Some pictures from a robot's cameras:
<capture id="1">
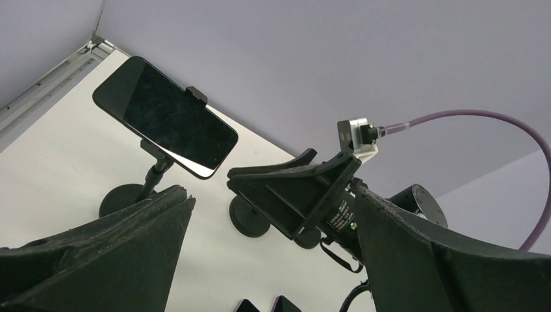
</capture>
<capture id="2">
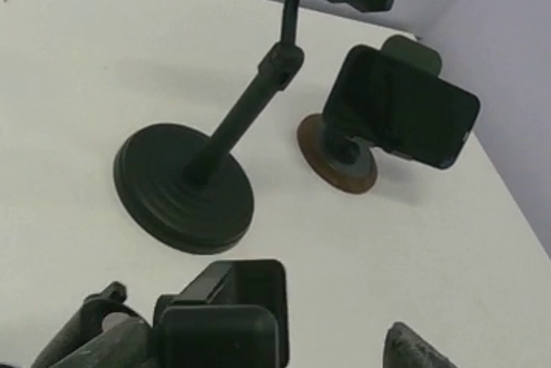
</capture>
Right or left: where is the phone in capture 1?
Left.

